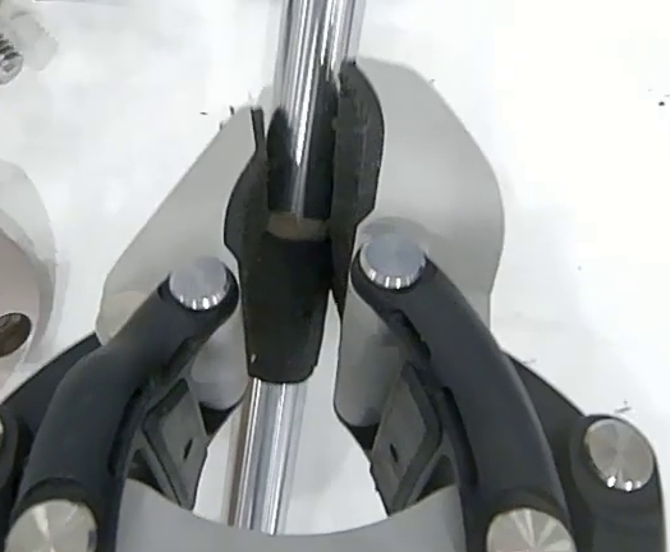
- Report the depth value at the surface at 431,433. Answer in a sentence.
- Along the camera's viewing axis, the surface at 431,433 is 7.5 cm out.
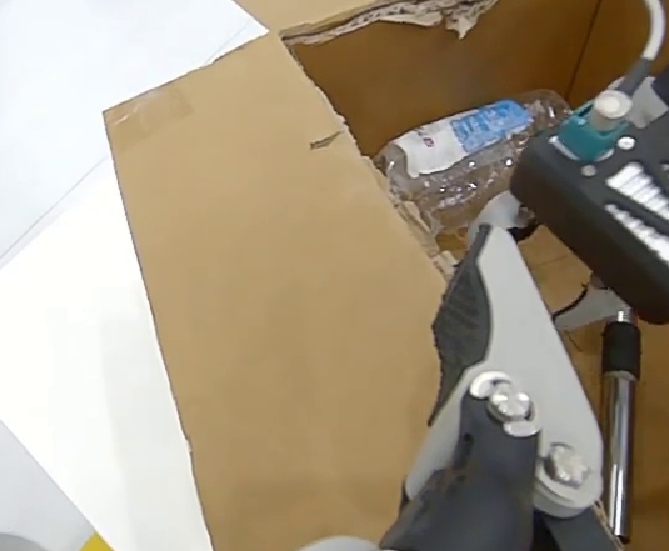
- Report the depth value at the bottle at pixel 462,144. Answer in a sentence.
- Along the camera's viewing axis, the bottle at pixel 462,144 is 44.0 cm out.
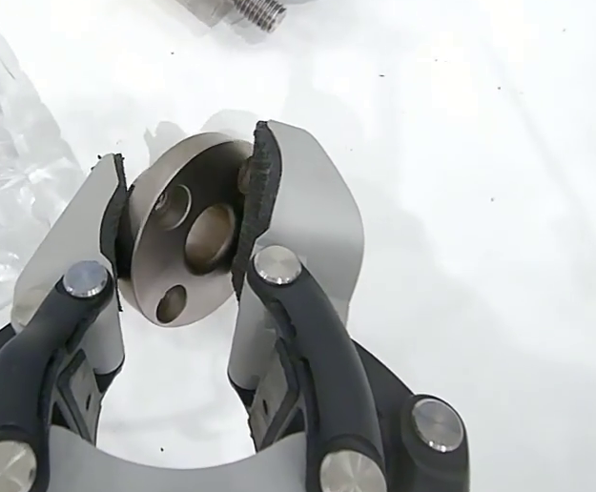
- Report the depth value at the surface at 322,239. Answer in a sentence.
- Along the camera's viewing axis, the surface at 322,239 is 9.1 cm out.
